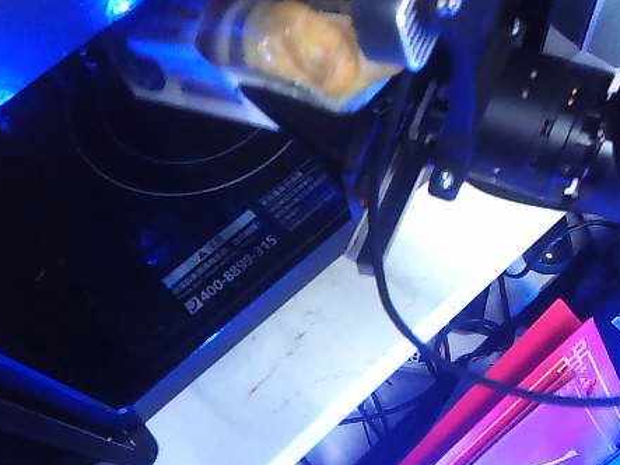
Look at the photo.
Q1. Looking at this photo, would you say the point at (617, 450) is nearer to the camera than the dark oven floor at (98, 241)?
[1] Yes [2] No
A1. 2

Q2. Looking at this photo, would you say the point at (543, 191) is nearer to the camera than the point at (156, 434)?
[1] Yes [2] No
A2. 1

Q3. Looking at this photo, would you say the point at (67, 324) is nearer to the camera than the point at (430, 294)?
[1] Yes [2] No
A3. 1

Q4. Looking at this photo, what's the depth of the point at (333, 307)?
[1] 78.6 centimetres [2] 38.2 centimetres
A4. 2

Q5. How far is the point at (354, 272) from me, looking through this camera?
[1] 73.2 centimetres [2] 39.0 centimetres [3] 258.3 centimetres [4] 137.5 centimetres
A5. 2

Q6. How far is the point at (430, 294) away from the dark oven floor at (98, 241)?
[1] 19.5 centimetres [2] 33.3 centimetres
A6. 1

